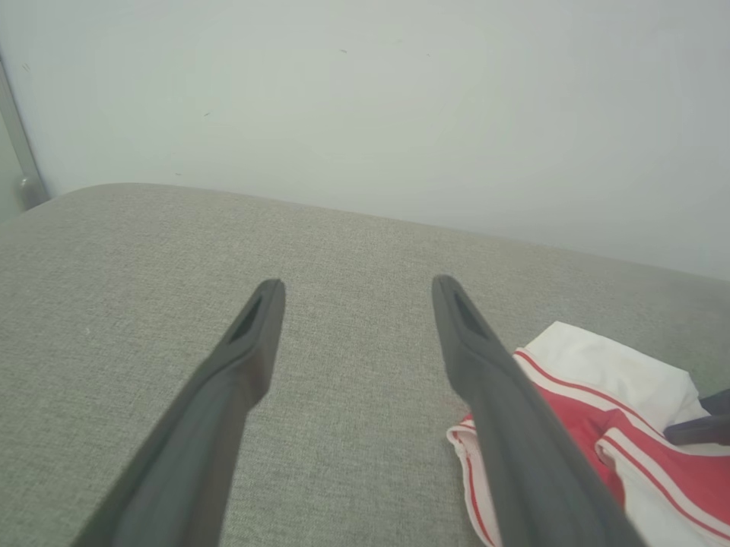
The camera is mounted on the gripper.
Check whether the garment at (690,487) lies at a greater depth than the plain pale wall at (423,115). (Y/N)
N
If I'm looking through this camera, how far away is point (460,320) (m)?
Roughly 0.086 m
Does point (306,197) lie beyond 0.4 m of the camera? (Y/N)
Y
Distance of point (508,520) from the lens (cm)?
Roughly 5.8 cm
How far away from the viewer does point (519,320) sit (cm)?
Roughly 30.4 cm
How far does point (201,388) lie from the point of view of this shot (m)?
Roughly 0.070 m
